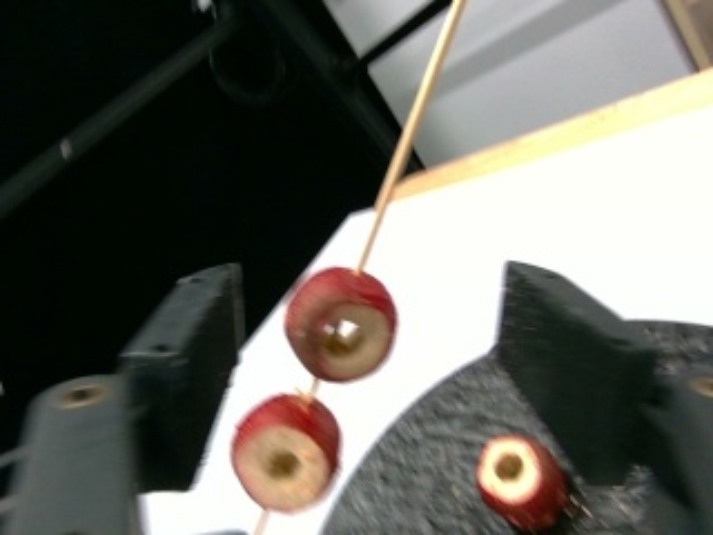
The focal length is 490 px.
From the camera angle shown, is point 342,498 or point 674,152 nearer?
point 342,498

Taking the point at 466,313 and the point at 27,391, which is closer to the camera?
the point at 466,313

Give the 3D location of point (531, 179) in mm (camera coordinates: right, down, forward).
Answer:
(139, -70, 393)

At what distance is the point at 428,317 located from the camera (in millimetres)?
341

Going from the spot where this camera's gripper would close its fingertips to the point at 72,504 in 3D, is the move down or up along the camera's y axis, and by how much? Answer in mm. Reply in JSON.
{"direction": "down", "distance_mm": 18}

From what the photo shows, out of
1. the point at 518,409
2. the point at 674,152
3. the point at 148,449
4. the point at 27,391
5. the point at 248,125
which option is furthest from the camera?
the point at 248,125

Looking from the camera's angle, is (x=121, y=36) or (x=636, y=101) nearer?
(x=636, y=101)

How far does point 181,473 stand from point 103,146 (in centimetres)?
129.9

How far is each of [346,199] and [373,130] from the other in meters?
0.24

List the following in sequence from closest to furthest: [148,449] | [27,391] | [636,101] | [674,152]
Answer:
[148,449] < [674,152] < [636,101] < [27,391]

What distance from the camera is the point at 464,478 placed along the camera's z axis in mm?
208

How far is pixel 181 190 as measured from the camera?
129.1 centimetres

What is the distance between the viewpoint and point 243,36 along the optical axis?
142.2cm

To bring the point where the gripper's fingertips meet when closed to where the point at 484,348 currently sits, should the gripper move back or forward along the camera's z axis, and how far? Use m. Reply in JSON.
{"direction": "forward", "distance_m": 0.166}

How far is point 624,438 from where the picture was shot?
0.07 meters

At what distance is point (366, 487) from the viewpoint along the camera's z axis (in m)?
0.23

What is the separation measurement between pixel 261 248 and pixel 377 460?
1.23m

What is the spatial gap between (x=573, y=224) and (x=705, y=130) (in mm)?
89

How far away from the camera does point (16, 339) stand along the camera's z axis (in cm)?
104.8

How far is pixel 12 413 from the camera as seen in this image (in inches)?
40.78

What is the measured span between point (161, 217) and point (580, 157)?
1.12m

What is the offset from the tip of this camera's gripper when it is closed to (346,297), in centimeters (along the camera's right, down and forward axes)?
(-0.5, 0.1, 0.4)

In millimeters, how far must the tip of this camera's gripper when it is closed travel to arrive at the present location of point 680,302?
174

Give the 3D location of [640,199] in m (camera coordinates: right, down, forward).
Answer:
(0.163, -0.039, 0.287)

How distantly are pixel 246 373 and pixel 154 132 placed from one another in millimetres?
996

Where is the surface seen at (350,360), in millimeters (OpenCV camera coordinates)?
(-2, 23, 121)

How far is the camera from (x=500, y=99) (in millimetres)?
1542
